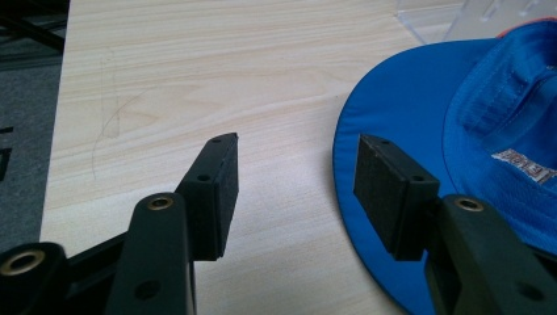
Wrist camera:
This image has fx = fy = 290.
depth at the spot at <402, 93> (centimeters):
16
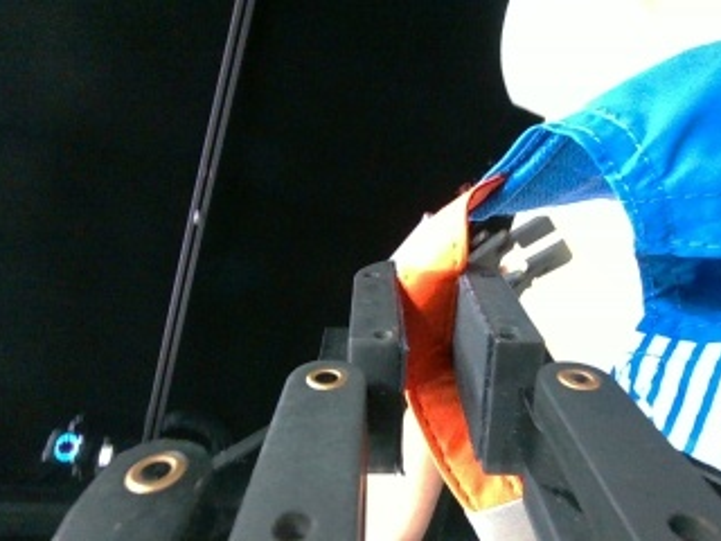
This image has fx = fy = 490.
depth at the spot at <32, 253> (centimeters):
115
